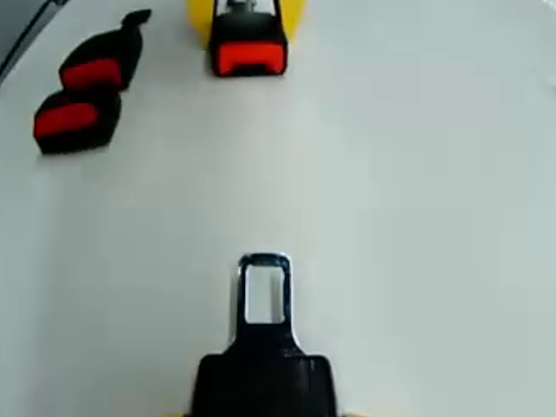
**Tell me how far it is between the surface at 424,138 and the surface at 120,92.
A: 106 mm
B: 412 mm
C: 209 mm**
C

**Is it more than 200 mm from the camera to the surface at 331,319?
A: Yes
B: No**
B

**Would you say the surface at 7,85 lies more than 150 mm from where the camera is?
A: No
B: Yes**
B

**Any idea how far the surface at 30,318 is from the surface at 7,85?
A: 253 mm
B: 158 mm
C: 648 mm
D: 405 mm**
A

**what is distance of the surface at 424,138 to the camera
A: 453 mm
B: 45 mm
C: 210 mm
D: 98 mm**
C

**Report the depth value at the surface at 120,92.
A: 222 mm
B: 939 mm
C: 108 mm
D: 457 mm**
A

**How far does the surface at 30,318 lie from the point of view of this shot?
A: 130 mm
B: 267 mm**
A

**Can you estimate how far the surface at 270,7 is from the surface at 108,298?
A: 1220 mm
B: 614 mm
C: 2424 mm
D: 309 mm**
D

